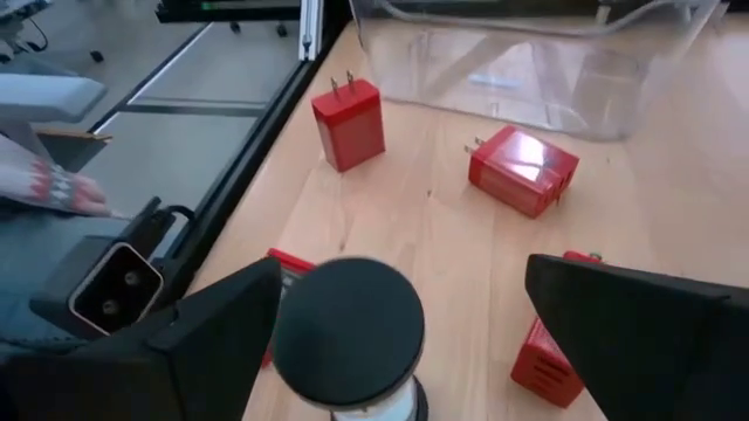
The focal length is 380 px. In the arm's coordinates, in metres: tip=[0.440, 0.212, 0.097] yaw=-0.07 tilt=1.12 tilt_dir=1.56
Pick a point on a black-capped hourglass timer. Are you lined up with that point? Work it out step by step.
Black-capped hourglass timer: pixel (349, 322)
Spot straight below the gripper: (412, 296)
Offset right in the image ≈ -0.020 m
Offset up in the image ≈ -0.007 m
Image right, in the arm's axes = (cos(yaw), sin(yaw)) = (cos(-0.07), sin(-0.07)) = (0.998, -0.070)
Image up, in the arm's axes = (-sin(yaw), cos(yaw)) = (0.070, 0.998)
Move = offset right · image right + offset up · image up = -0.020 · (0.998, -0.070) + (-0.007) · (0.070, 0.998) = (-0.020, -0.006) m
New position = tip + move = (0.440, 0.212) + (-0.020, -0.006) = (0.420, 0.206) m
Length of the move = √((-0.020)² + (-0.006)²) = 0.021 m
Lined up (within 0.02 m)? 0.021 ≥ 0.02, so no
